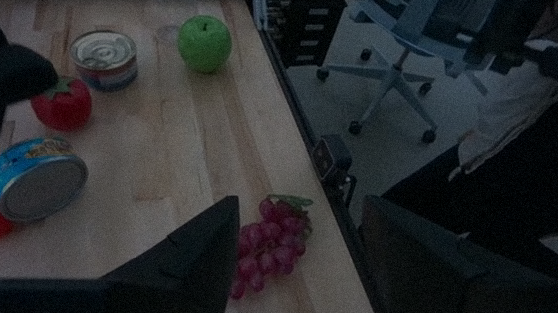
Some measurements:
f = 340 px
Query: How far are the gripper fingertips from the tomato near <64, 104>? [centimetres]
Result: ~37.8 cm
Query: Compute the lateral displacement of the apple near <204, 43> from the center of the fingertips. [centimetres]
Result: 10.8 cm to the left
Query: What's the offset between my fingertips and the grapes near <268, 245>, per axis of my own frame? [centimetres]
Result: 1.5 cm to the left / 15.3 cm down / 19.0 cm forward
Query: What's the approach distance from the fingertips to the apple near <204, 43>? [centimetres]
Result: ~40.5 cm
